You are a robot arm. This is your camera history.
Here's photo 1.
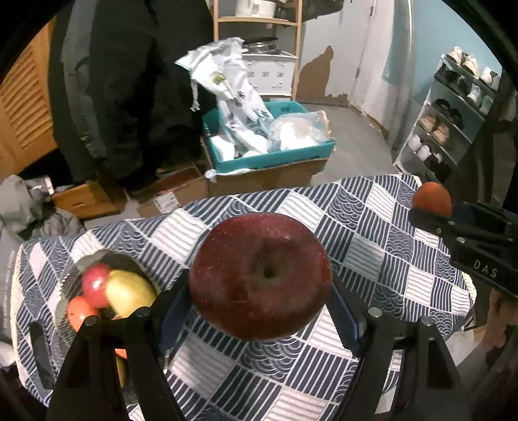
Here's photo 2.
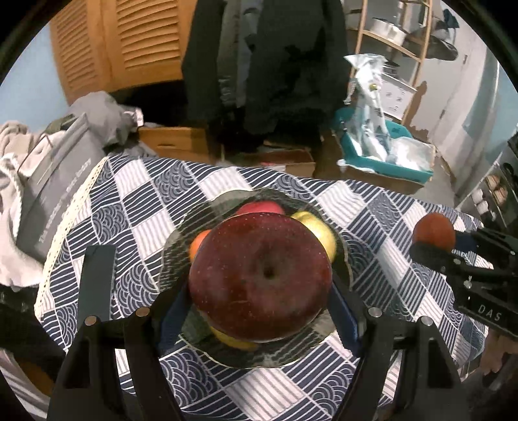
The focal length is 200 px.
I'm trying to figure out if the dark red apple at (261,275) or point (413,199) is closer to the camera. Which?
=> The dark red apple at (261,275).
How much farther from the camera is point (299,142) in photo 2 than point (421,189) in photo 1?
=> 25.5 in.
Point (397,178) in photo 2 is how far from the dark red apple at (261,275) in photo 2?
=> 24.1 in.
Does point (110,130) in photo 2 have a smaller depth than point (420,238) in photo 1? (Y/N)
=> N.
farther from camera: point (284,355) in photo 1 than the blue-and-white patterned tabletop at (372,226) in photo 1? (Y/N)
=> N.
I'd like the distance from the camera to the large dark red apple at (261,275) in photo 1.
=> 3.2 in.
